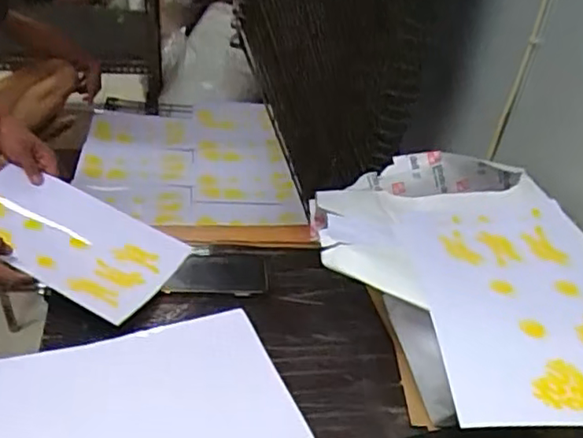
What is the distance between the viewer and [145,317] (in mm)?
817

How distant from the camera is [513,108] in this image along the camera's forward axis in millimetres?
973

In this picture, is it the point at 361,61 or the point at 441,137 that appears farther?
the point at 441,137

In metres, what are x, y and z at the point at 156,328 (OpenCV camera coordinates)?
(-0.175, 0.142, 0.797)

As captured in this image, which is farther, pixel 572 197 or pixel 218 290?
pixel 572 197

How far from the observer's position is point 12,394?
0.696m

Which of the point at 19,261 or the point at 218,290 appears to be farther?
the point at 218,290

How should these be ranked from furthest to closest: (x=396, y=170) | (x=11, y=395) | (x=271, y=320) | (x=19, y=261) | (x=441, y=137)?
1. (x=441, y=137)
2. (x=396, y=170)
3. (x=271, y=320)
4. (x=19, y=261)
5. (x=11, y=395)

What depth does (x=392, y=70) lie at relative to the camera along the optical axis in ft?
3.743

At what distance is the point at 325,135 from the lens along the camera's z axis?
55.48 inches

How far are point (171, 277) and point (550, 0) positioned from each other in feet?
2.152

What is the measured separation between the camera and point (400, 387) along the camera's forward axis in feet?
2.565

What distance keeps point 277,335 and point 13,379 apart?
1.093 ft

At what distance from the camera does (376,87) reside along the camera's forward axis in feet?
3.890

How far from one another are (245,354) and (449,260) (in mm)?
278

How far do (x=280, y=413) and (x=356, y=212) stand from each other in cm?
28.8

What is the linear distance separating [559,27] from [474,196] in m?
0.264

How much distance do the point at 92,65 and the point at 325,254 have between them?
151.8 cm

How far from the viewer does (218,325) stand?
2.640ft

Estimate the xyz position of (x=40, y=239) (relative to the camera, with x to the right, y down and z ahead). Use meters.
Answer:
(-0.356, 0.029, 0.865)

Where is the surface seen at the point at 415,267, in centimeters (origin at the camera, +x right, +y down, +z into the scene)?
(15.0, 5.8, 75.0)

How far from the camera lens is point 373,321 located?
2.864 feet

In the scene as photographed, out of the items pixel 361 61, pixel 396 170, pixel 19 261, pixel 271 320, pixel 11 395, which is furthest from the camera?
pixel 361 61
